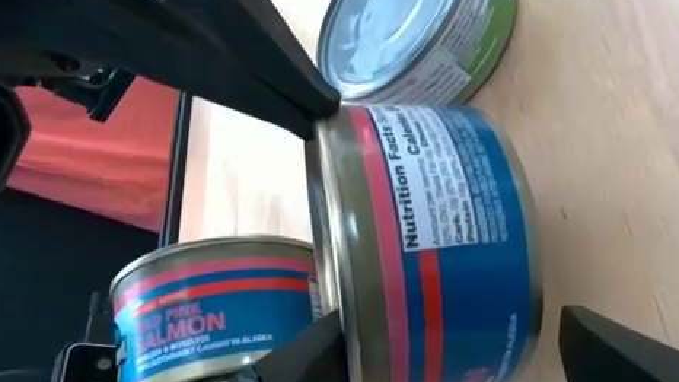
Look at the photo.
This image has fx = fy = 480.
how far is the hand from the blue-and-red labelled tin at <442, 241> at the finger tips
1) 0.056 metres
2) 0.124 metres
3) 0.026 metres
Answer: 3) 0.026 metres
